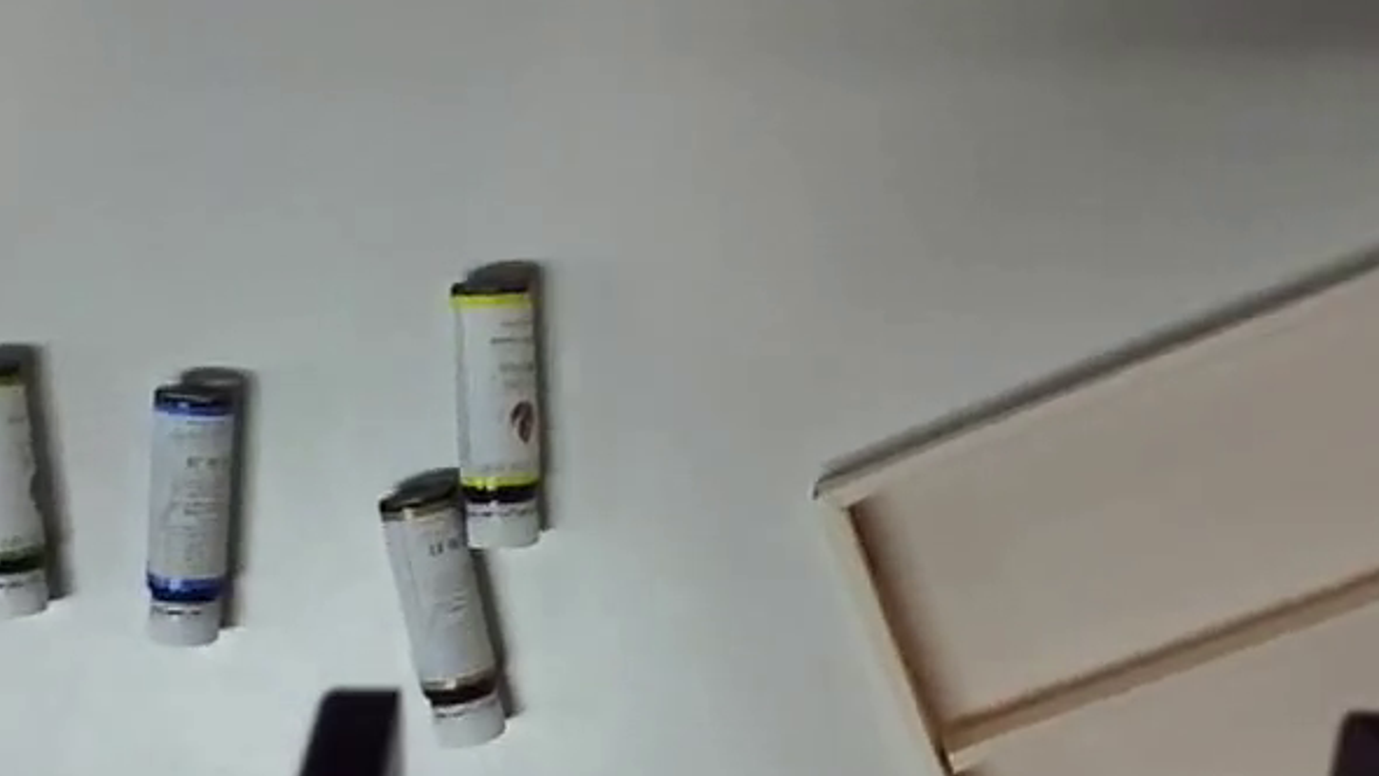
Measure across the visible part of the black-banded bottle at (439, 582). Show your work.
Actual size ≈ 8.7 cm
Edges: (416, 476), (475, 745)
Size in pixels = √((475 − 416)² + (745 − 476)²) = 275 px
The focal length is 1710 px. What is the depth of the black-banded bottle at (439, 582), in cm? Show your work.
Depth = focal length × actual size / size in pixels = 1710 × 8.7 / 275 = 54.1 cm
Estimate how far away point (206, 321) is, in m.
0.524
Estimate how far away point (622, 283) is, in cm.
51.0
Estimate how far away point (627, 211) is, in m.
0.506
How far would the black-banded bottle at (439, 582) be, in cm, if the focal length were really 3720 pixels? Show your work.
Depth = focal length × actual size / size in pixels = 3720 × 8.7 / 275 = 117.7 cm
